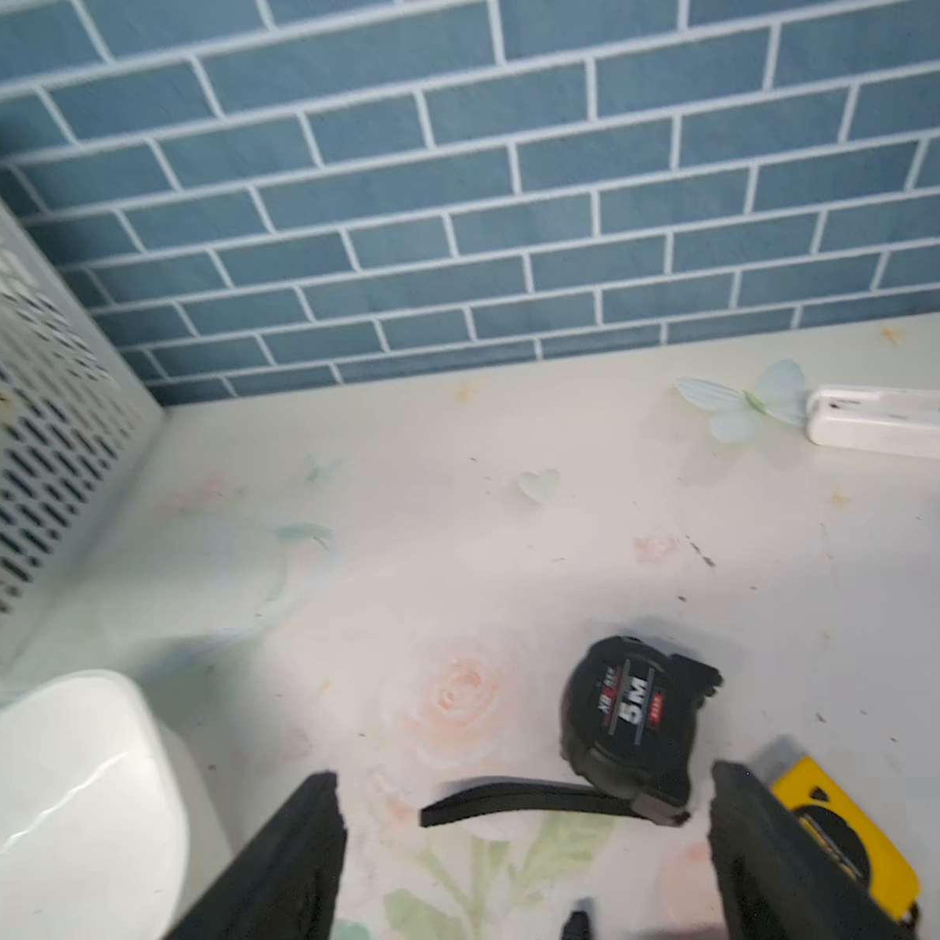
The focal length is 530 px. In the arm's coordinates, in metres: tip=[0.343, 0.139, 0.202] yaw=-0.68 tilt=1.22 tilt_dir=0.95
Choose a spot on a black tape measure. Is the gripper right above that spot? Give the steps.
Black tape measure: at (632, 699)
Spot straight below the gripper: (585, 929)
Offset right in the picture ≈ 0.033 m
Offset up in the picture ≈ 0.079 m
Picture right, in the arm's axes = (cos(yaw), sin(yaw)) = (cos(-0.68), sin(-0.68)) = (0.778, -0.629)
Picture up, in the arm's axes = (-sin(yaw), cos(yaw)) = (0.629, 0.778)
Move = offset right × picture right + offset up × picture up = 0.033 × (0.778, -0.629) + 0.079 × (0.629, 0.778) = (0.075, 0.041) m
Target = tip + move = (0.343, 0.139) + (0.075, 0.041) = (0.418, 0.180) m
Length of the move = √(0.075² + 0.041²) = 0.085 m
Lined up (within 0.02 m)? 0.085 ≥ 0.02, so no
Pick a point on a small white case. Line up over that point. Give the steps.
Small white case: at (909, 422)
Spot straight below the gripper: (585, 929)
Offset right in the picture ≈ 0.244 m
Offset up in the picture ≈ 0.254 m
Picture right, in the arm's axes = (cos(yaw), sin(yaw)) = (cos(-0.68), sin(-0.68)) = (0.778, -0.629)
Picture up, in the arm's axes = (-sin(yaw), cos(yaw)) = (0.629, 0.778)
Move = offset right × picture right + offset up × picture up = 0.244 × (0.778, -0.629) + 0.254 × (0.629, 0.778) = (0.350, 0.044) m
Target = tip + move = (0.343, 0.139) + (0.350, 0.044) = (0.693, 0.183) m
Length of the move = √(0.350² + 0.044²) = 0.353 m
Lined up before moving (within 0.02 m)? 0.353 ≥ 0.02, so no
